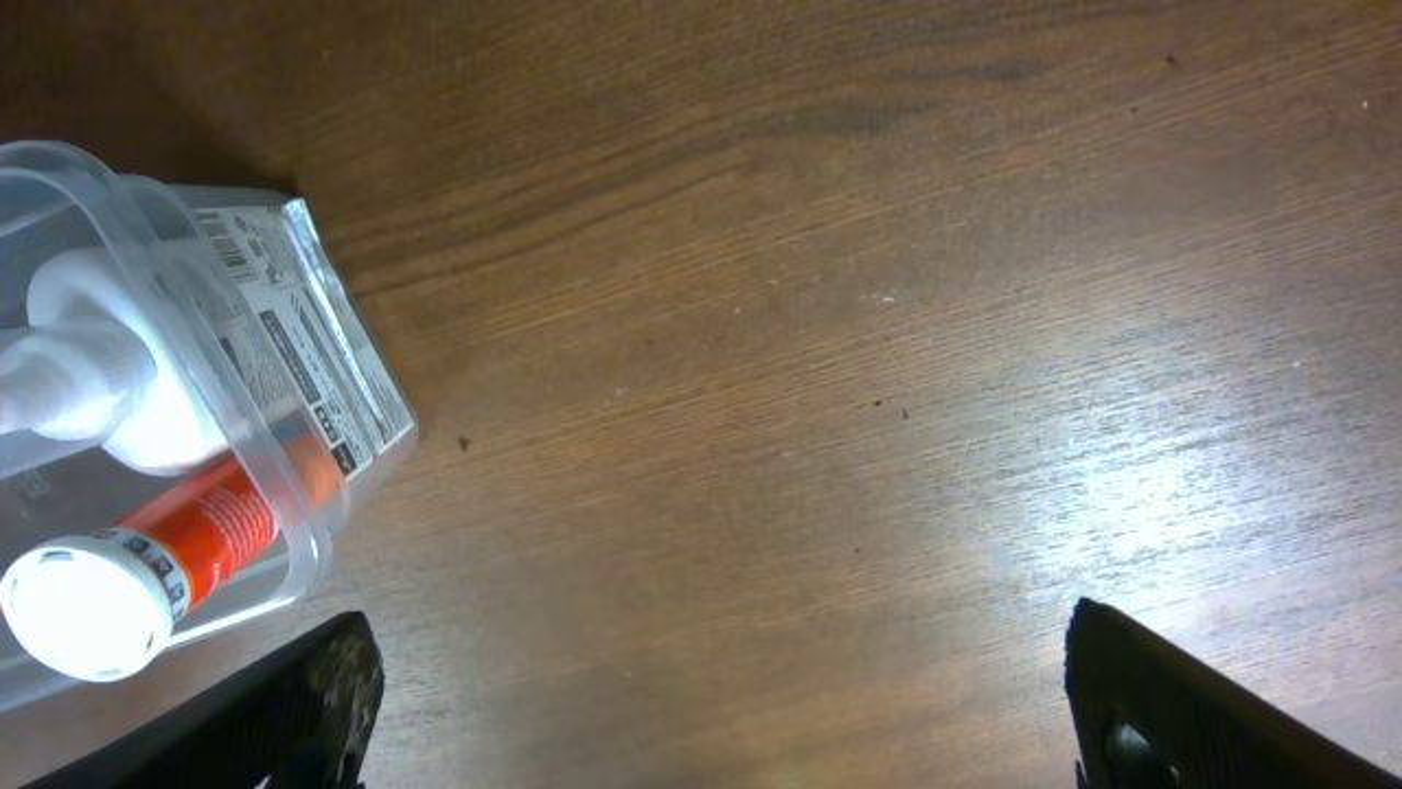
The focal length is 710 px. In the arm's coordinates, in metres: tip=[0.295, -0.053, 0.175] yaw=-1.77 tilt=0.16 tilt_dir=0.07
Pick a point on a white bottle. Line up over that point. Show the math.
White bottle: at (95, 386)
Where the gripper would land: (718, 351)
Gap right in the picture ≈ -0.145 m
Gap up in the picture ≈ 0.016 m, after correcting for the viewing angle (in raw pixels, the point is below the landing spot)
Picture right, in the arm's axes = (cos(yaw), sin(yaw)) = (cos(-1.77), sin(-1.77)) = (-0.198, -0.980)
Picture up, in the arm's axes = (-sin(yaw), cos(yaw)) = (0.980, -0.198)
Move = gap right × picture right + gap up × picture up = -0.145 × (-0.198, -0.980) + 0.016 × (0.980, -0.198) = (0.044, 0.139) m
Goal = tip + move = (0.295, -0.053) + (0.044, 0.139) = (0.339, 0.086) m
Length of the move = √(0.044² + 0.139²) = 0.146 m
Lined up already (within 0.02 m)? 0.146 ≥ 0.02, so no
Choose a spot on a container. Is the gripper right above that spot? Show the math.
Container: at (231, 283)
Where the gripper would land: (718, 351)
Gap right in the picture ≈ -0.140 m
Gap up in the picture ≈ 0.034 m
Picture right, in the arm's axes = (cos(yaw), sin(yaw)) = (cos(-1.77), sin(-1.77)) = (-0.198, -0.980)
Picture up, in the arm's axes = (-sin(yaw), cos(yaw)) = (0.980, -0.198)
Move = gap right × picture right + gap up × picture up = -0.140 × (-0.198, -0.980) + 0.034 × (0.980, -0.198) = (0.061, 0.130) m
Goal = tip + move = (0.295, -0.053) + (0.061, 0.130) = (0.356, 0.077) m
Length of the move = √(0.061² + 0.130²) = 0.144 m
Lined up (within 0.02 m)? 0.144 ≥ 0.02, so no
